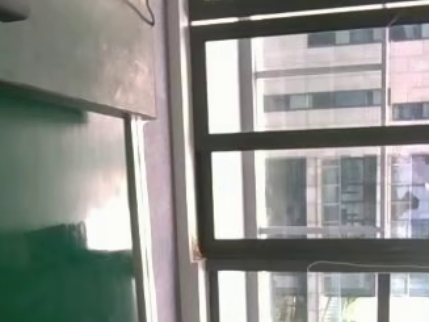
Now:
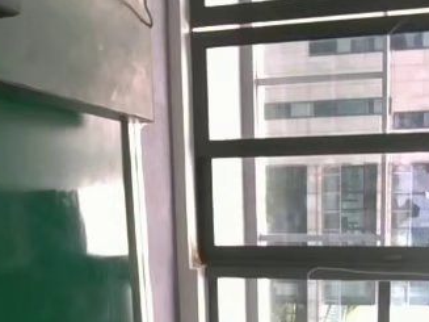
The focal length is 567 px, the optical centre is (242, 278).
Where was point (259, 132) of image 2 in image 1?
[258, 124]
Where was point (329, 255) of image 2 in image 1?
[329, 248]
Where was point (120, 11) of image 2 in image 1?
[122, 10]
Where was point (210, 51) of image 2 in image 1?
[209, 45]
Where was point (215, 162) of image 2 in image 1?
[215, 155]
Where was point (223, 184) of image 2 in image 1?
[223, 178]
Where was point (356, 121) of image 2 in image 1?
[354, 113]
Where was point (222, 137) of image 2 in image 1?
[221, 130]
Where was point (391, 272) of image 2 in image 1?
[391, 265]
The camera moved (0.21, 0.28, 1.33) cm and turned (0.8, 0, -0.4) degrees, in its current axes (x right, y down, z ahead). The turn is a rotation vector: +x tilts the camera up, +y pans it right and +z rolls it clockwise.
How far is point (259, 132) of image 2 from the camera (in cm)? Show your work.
Match in image 1: (258, 124)
Lens distortion: small
With the camera's turn undone = (258, 124) rotated by (-0.8, 0, 0.4) degrees = (259, 133)
Parallax in y = 133 - 132 = 1 px, too small to triangulate
Depth by eye ≈ 297.4 cm
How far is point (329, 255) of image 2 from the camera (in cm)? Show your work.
Match in image 1: (329, 248)
Lens distortion: small
With the camera's turn undone = (329, 248) rotated by (-0.8, 0, 0.4) degrees = (329, 257)
Parallax in y = 257 - 255 = 2 px, too small to triangulate
Depth by eye ≈ 287.9 cm
